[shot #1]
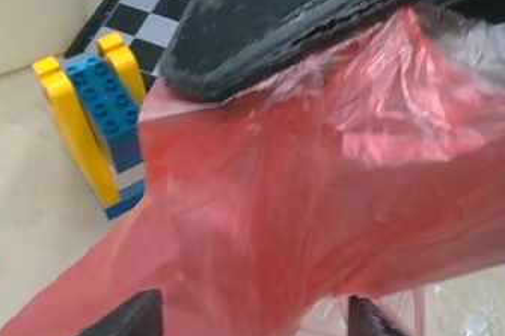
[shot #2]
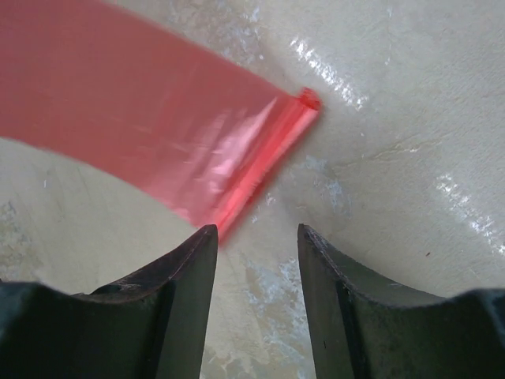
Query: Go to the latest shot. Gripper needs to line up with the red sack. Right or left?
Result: left
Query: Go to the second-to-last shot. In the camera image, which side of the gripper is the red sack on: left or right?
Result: right
